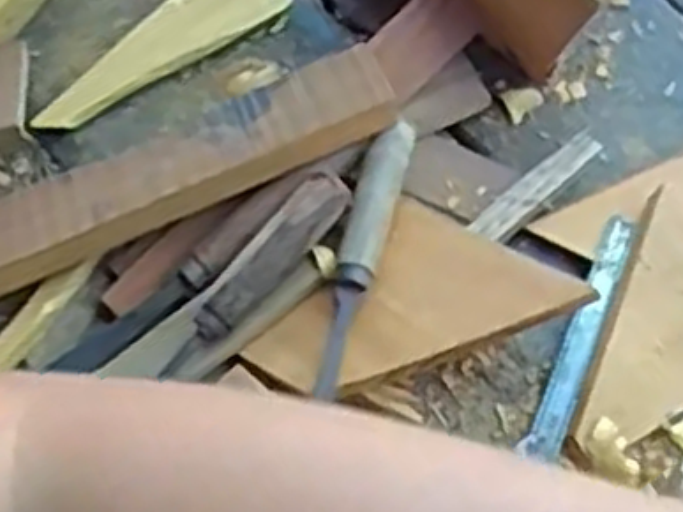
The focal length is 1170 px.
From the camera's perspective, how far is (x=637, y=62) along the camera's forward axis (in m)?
0.83

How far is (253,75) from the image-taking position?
32.78 inches

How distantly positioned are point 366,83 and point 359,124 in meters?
0.04

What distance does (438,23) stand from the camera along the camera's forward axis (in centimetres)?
78.0

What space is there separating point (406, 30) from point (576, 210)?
0.17 meters

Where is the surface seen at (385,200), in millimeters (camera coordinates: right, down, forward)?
(28, -35, 735)

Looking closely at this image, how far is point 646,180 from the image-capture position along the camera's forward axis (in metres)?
0.77

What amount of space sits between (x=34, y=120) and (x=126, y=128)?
0.193ft

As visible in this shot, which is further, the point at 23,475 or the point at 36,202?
the point at 36,202

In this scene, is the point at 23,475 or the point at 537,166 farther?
the point at 537,166

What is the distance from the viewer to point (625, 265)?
0.74m

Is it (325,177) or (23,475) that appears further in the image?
(325,177)

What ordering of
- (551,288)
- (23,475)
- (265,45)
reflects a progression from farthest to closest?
(265,45), (551,288), (23,475)

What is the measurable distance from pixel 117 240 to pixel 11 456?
0.50 metres

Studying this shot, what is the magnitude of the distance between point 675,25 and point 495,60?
139mm

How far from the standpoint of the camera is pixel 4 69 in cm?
81.8

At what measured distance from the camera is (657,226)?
73.5 centimetres

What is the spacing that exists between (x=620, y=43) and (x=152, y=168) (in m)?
0.35

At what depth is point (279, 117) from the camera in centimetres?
75.0

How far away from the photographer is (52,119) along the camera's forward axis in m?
0.81

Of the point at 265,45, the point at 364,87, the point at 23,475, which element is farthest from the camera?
the point at 265,45

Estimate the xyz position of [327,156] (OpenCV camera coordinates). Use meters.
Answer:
(-0.008, -0.063, 0.744)

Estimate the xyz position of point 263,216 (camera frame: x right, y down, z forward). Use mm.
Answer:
(-48, -25, 740)
